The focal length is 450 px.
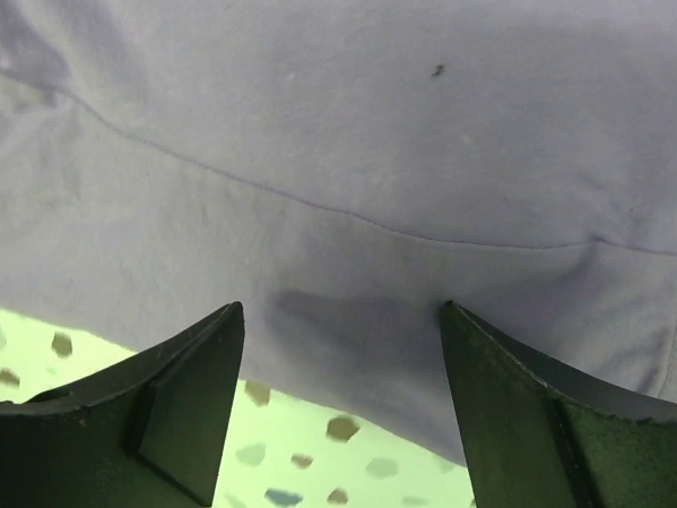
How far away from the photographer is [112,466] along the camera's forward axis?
0.217 ft

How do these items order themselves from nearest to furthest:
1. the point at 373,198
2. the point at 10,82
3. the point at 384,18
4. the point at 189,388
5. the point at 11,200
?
the point at 189,388 → the point at 384,18 → the point at 373,198 → the point at 10,82 → the point at 11,200

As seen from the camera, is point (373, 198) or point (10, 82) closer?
point (373, 198)

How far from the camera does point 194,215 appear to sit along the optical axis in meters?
0.169

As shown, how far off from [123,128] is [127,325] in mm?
87

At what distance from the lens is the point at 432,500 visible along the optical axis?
18.5 cm

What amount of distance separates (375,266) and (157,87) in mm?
96

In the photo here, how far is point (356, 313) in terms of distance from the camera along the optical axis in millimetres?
161

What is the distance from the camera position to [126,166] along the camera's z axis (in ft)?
0.561

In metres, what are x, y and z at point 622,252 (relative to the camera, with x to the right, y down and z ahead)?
(0.083, 0.000, 0.127)

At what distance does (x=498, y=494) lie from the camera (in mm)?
93

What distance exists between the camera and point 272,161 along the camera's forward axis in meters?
0.150

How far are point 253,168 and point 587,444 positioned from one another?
4.96 inches

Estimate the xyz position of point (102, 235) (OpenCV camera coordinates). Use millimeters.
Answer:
(-98, -8, 185)

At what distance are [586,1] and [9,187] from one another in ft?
0.719

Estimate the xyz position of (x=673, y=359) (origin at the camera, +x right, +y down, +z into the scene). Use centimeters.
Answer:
(10.3, 3.2, 13.4)

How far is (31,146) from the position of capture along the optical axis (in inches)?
7.04

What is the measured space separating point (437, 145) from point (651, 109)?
55mm

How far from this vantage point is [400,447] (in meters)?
0.180

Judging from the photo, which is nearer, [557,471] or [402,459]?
[557,471]

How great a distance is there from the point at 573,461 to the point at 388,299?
0.095m

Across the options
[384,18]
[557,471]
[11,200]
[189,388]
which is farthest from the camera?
[11,200]

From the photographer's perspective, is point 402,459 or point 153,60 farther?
point 402,459
